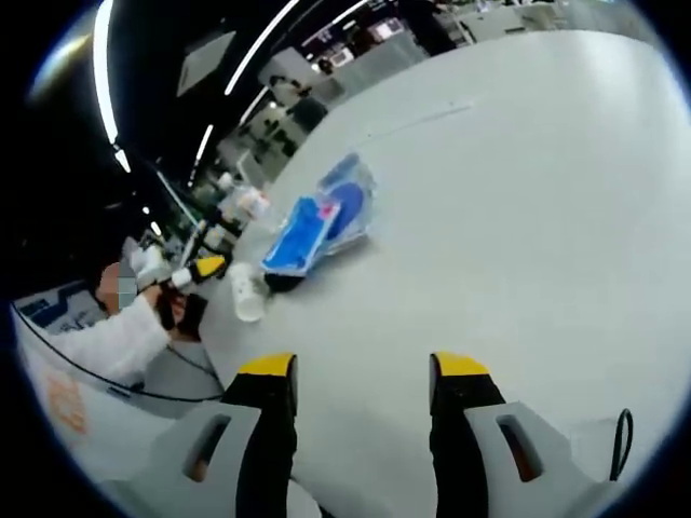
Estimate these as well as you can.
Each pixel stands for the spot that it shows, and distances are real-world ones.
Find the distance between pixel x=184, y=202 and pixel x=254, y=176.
About 0.920 m
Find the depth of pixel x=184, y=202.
About 0.599 m
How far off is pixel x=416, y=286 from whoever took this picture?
About 0.196 m
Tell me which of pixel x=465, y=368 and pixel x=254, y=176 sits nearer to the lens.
Pixel x=465, y=368
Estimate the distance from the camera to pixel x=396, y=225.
About 0.254 m
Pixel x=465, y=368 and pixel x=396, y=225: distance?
About 0.191 m
